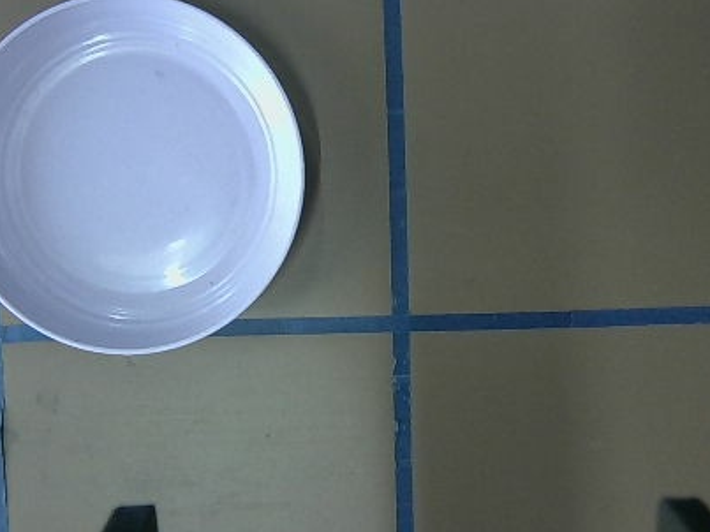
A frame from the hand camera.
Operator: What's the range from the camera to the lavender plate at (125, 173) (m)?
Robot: About 0.470 metres.
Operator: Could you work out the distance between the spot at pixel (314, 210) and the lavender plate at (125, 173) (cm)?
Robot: About 11.2 centimetres.
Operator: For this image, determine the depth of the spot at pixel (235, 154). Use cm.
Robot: About 46.8 centimetres.
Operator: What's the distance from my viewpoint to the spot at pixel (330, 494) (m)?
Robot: About 0.489 metres.
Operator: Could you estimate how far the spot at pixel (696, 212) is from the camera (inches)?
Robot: About 18.4 inches.
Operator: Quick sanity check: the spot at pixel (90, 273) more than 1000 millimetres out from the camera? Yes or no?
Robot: No.
